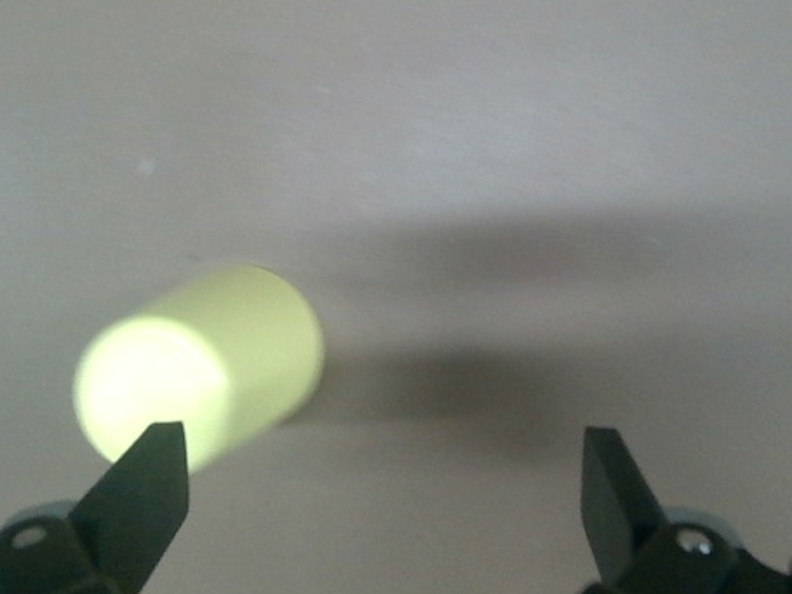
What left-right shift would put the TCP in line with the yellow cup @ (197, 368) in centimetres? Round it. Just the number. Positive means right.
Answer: -7
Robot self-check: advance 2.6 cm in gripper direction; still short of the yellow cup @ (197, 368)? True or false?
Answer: true
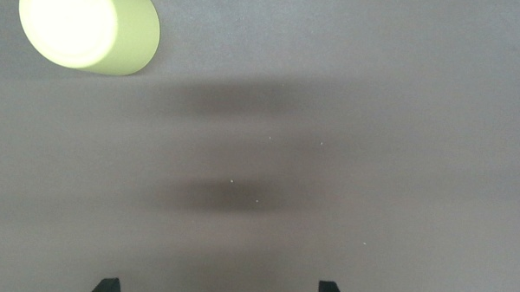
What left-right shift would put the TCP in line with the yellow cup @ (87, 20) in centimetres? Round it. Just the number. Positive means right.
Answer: -8
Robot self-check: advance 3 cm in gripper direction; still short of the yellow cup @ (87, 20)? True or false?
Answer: true
